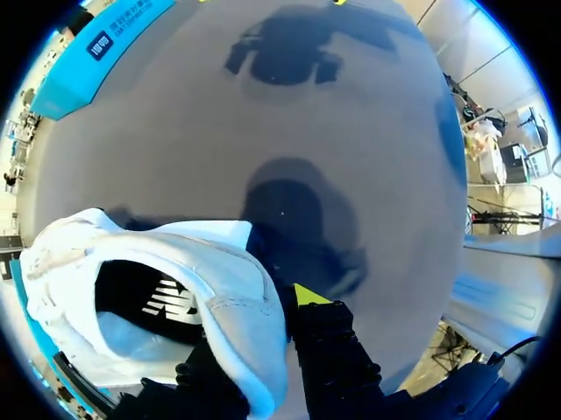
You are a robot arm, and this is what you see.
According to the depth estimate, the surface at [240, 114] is one hundred fifty-six millimetres from the camera.
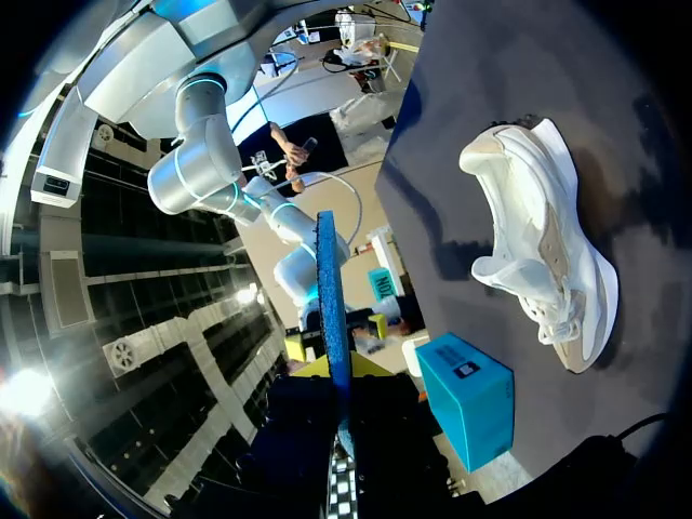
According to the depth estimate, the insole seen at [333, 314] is eighty-one millimetres from the camera.
